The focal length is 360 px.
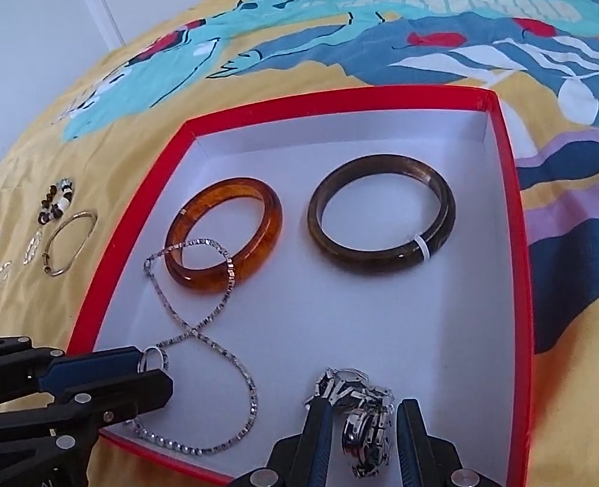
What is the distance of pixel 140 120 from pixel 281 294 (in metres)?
0.324

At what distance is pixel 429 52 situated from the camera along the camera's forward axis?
0.300 meters

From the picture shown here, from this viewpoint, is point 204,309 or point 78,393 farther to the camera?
point 204,309

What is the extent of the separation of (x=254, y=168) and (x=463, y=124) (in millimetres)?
133

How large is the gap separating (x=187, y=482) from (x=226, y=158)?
0.679 feet

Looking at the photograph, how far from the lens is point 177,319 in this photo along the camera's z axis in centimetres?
18.4

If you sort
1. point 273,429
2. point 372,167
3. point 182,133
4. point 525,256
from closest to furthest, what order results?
point 525,256 → point 273,429 → point 372,167 → point 182,133

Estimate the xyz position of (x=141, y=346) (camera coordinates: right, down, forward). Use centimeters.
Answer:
(-9.0, 5.2, 18.3)

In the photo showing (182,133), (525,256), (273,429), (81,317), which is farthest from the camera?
(182,133)

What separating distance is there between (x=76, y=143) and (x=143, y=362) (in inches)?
16.39

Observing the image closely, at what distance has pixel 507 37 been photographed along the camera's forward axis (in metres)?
0.285

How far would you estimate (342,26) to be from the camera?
39.3 centimetres

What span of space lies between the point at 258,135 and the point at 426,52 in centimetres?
19.0

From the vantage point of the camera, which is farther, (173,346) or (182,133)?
(182,133)

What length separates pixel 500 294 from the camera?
13.5 cm

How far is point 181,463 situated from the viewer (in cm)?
12.6

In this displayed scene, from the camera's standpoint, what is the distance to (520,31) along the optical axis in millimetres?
306

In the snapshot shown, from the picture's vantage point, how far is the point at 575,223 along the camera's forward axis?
13.3cm

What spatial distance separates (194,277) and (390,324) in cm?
10.4

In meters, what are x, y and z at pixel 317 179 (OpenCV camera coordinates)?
(0.010, -0.038, 0.213)

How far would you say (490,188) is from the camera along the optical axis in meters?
0.164

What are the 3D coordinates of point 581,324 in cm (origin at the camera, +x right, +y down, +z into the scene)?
(10.2, 2.5, 10.0)

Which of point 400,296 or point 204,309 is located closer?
point 400,296
